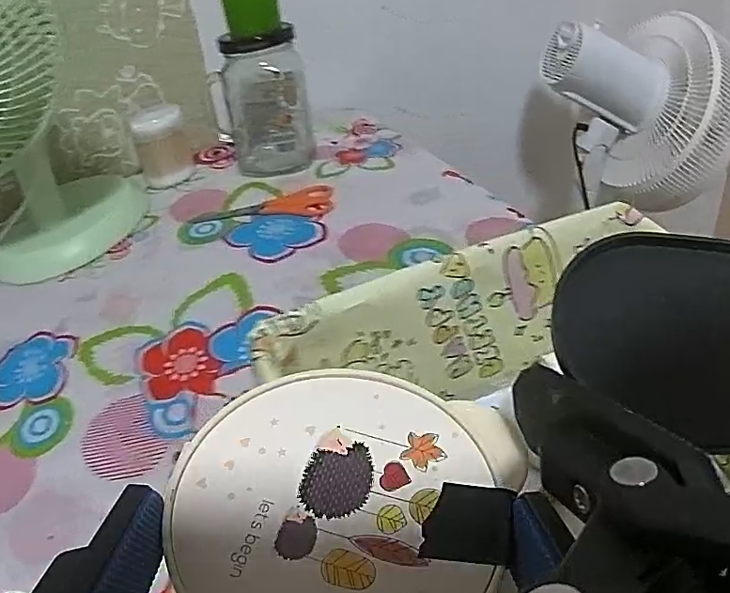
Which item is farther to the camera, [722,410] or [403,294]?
[403,294]

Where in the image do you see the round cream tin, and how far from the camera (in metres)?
(326, 533), 0.109 metres

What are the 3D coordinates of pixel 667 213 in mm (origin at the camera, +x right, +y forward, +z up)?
(649, 1114, 187)

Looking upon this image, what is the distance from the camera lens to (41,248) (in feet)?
1.511

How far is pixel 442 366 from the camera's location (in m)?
0.260

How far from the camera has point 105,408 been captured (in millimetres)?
325

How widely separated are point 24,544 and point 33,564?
15mm

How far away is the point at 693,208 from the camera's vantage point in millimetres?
1126

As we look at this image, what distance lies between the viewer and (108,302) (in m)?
0.417

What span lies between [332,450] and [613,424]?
6.1 centimetres

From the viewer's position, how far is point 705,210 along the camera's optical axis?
3.764 feet

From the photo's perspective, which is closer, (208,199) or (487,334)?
(487,334)

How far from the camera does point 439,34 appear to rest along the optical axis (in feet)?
2.296

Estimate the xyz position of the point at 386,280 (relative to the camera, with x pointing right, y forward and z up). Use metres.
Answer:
(0.009, 0.233, 0.006)

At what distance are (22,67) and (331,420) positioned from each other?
1.201 ft

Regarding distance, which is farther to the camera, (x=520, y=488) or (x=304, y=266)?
(x=304, y=266)

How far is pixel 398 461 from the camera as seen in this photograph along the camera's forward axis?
0.120 metres

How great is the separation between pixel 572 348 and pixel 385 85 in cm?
65.5
